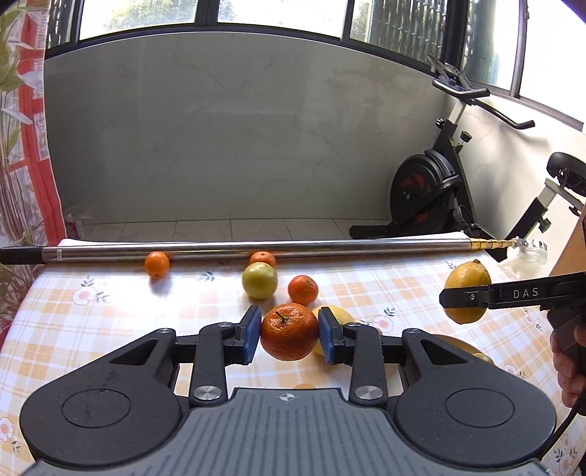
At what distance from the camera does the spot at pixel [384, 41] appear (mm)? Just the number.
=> 1224
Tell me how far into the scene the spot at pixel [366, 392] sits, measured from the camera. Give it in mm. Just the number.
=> 60
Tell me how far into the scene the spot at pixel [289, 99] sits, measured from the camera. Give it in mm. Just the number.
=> 1179
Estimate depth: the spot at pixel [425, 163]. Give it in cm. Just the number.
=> 118.9
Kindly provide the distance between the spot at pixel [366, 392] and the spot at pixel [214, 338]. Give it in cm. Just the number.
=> 5.7
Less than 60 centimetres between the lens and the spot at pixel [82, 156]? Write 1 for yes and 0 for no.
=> 0
